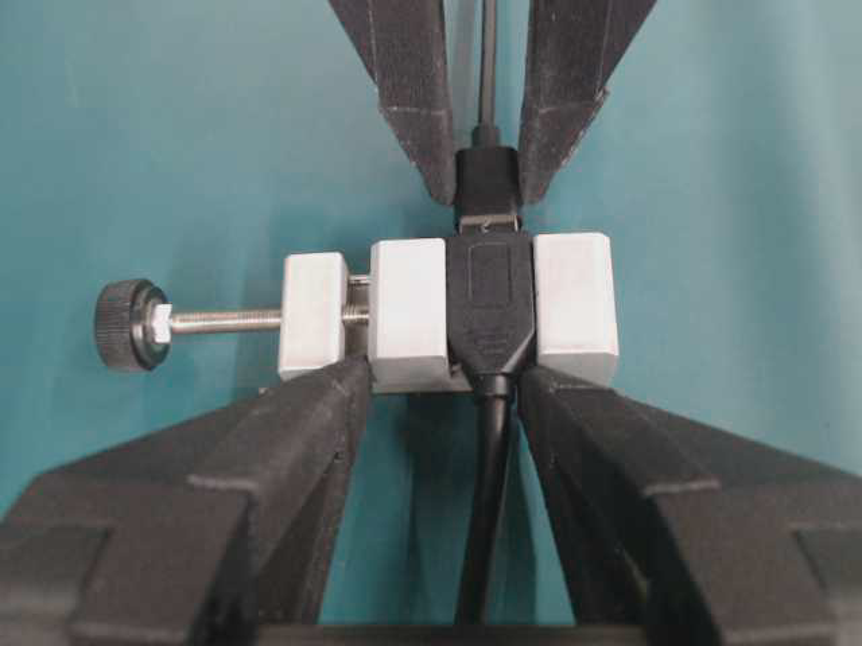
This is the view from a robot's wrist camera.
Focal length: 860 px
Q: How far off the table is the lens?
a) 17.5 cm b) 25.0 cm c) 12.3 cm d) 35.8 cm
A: a
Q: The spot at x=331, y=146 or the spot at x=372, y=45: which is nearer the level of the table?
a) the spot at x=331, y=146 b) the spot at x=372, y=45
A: a
